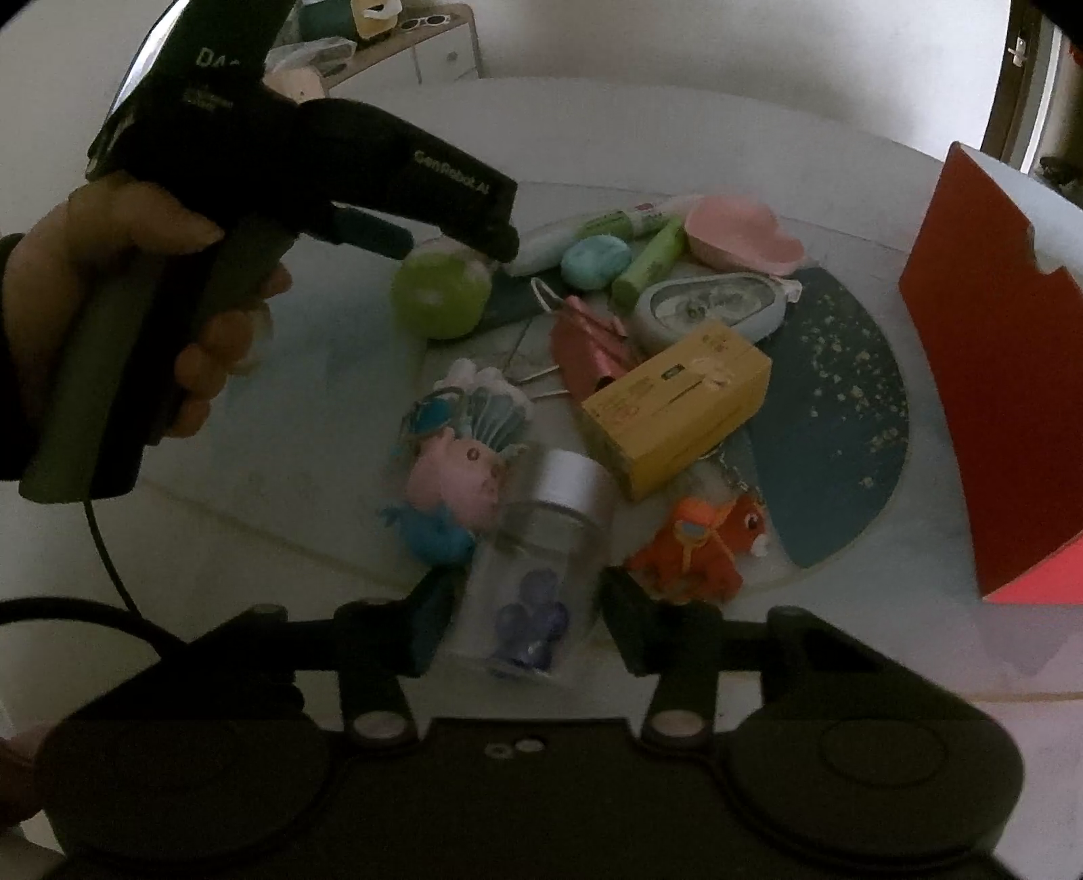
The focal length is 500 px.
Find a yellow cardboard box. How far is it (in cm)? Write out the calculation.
Pixel: (677, 400)
Opposite edges: (651, 357), (712, 448)
Apparent span = sqrt((712 - 651)^2 + (448 - 357)^2) = 110 px
Actual span: about 3.9 cm
Distance from the camera = focal length * actual span / apparent span = 500 * 3.9 / 110 = 17.7 cm
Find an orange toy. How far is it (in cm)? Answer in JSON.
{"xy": [704, 549], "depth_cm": 15.3}
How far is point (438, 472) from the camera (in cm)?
16.7
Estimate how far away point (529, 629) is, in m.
0.116
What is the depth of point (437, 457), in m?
0.170
